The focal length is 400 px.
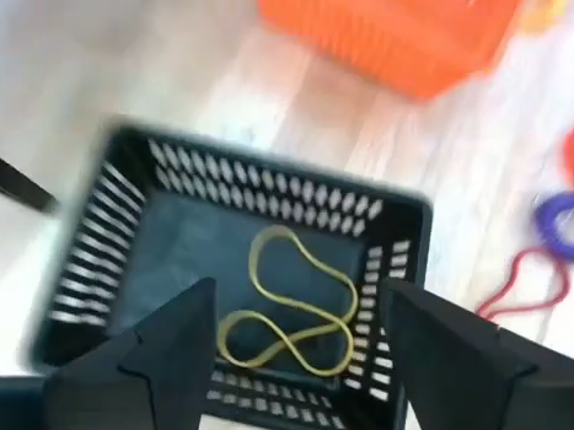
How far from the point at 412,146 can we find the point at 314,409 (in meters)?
0.173

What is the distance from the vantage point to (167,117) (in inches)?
9.72

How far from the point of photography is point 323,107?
0.264 m

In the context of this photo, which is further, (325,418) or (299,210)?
(299,210)

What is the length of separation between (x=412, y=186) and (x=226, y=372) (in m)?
0.159

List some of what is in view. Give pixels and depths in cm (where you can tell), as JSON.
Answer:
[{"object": "black basket", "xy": [235, 230], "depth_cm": 23.1}, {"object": "tan band", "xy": [291, 302]}]

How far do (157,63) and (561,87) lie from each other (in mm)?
283

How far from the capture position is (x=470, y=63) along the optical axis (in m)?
0.219

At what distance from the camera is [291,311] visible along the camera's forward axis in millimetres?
225

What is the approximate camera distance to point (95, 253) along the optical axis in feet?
0.587

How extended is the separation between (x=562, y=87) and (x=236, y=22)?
0.236m

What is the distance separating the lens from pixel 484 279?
249mm

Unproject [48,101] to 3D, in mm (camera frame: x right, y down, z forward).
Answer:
(-149, -71, 238)

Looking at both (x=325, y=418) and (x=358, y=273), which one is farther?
(x=358, y=273)

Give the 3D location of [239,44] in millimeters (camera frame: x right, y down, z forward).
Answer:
(-33, -115, 268)

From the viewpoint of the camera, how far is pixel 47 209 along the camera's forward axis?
221 mm

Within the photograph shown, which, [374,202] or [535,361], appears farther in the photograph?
[374,202]

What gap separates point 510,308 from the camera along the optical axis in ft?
0.808
